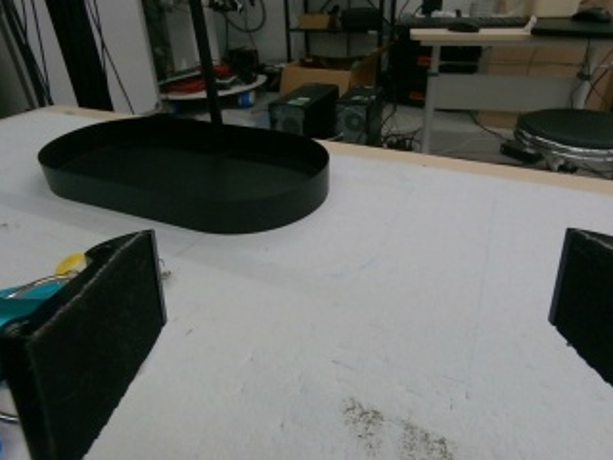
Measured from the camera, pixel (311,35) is 297.4 cm away.
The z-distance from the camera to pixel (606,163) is 101.0 cm.
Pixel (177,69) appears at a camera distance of 275.5 cm.
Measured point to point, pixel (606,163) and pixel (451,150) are 108.3 cm apart.
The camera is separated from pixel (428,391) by 20.0 cm.
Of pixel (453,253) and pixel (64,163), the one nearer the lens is pixel (453,253).
